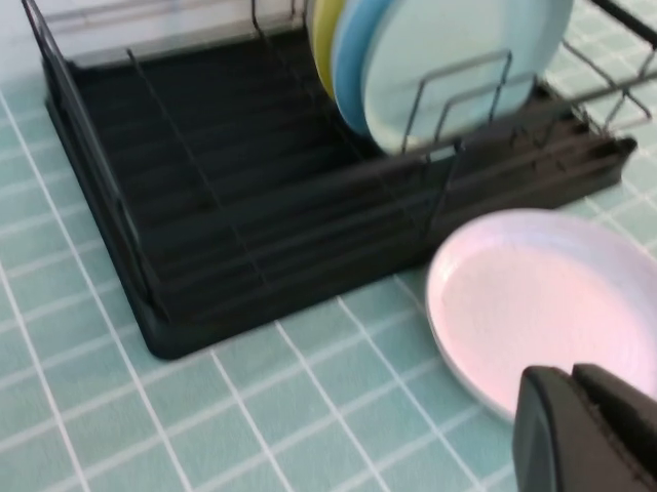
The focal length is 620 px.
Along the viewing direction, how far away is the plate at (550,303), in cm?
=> ~45.4 centimeters
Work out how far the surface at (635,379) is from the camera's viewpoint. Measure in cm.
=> ~42.1 centimeters
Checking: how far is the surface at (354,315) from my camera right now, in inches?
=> ~17.1 inches
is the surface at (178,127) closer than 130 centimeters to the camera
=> Yes
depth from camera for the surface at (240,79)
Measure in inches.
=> ~22.7 inches
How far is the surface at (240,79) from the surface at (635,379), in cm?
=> ~40.7 centimeters
